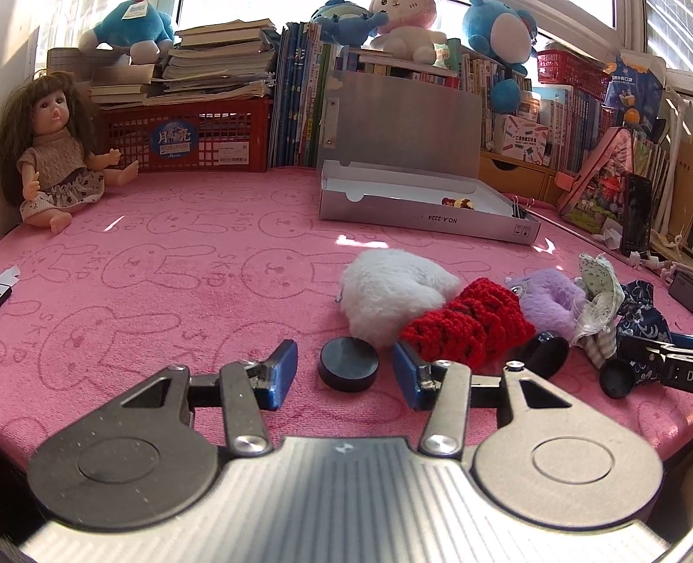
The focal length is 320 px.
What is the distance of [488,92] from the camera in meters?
0.596

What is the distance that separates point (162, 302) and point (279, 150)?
0.447 metres

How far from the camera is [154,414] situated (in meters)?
0.063

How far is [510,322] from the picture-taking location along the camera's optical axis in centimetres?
17.1

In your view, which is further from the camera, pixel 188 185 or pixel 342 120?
pixel 342 120

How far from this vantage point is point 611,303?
17.8cm

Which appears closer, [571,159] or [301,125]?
[301,125]

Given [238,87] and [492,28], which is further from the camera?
[492,28]

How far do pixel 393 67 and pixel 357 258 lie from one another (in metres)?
0.525

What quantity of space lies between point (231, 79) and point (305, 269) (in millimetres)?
409

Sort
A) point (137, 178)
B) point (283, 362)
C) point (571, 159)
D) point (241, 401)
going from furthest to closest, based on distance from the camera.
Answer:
point (571, 159) → point (137, 178) → point (283, 362) → point (241, 401)

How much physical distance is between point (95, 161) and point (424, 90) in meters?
0.595

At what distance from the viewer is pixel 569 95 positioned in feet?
1.815

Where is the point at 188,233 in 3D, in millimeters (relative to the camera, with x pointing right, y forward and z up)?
(-165, 310, 41)

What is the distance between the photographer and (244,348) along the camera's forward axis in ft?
0.600

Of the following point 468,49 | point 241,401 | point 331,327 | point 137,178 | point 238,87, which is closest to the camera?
point 241,401

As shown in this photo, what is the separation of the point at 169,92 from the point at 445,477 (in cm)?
64.7

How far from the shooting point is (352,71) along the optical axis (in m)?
0.531

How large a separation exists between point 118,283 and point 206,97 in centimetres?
35.2

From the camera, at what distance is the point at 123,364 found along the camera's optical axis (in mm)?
152

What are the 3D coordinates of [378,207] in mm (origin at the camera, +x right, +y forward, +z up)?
(37, 366, 75)

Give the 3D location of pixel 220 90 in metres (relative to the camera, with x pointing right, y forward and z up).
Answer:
(-0.212, 0.457, 0.307)

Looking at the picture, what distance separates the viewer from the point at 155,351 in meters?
0.167
